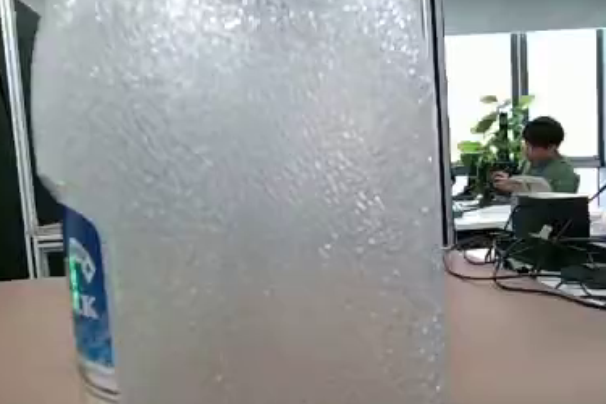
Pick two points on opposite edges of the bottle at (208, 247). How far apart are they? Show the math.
Actual size ~ 7.0 cm
Opposite edges: (68, 256), (438, 233)
Size in the image = sqrt((438 - 68)**2 + (256 - 233)**2) = 371 px
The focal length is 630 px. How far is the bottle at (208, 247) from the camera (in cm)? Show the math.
Distance from the camera = focal length * actual size / size in the image = 630 * 7.0 / 371 = 11.9 cm
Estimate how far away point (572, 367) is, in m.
0.534
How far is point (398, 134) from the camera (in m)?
0.117
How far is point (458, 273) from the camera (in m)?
1.040
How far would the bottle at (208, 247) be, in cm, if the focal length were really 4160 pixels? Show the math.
Distance from the camera = focal length * actual size / size in the image = 4160 * 7.0 / 371 = 78.5 cm
